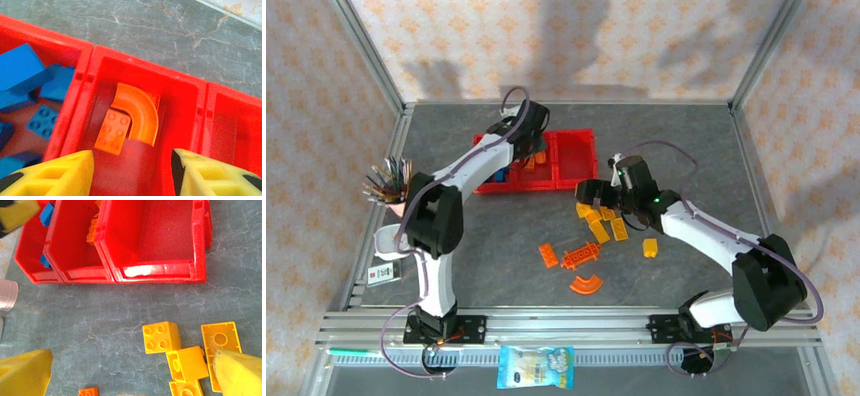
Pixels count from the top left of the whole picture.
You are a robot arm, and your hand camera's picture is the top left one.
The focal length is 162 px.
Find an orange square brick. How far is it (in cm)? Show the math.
Location: (113, 131)
Edges: (106, 151), (120, 112)
Size in pixels = sqrt((120 - 106)^2 + (151 - 112)^2) = 41 px
Real size: about 4.8 cm
Depth = focal length * real size / size in pixels = 162 * 4.8 / 41 = 19.0 cm
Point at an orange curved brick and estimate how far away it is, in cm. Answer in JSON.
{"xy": [141, 110], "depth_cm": 20.1}
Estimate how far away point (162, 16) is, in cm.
26.7
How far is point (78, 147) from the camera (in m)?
0.151
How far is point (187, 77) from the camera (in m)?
0.164
